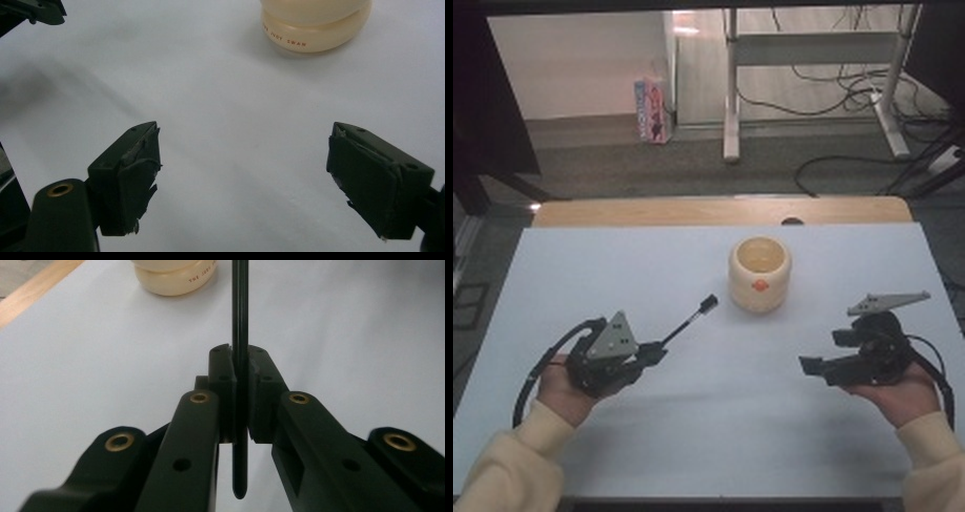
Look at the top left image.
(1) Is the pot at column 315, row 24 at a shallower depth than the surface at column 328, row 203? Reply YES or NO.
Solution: NO.
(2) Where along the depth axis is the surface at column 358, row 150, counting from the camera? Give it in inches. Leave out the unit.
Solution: 3
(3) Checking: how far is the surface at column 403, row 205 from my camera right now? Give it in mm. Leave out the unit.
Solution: 65
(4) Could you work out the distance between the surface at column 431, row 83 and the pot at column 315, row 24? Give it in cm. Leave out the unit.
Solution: 11
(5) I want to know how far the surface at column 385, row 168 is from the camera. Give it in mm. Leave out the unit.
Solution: 67
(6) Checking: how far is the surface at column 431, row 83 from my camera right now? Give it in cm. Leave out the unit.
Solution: 18
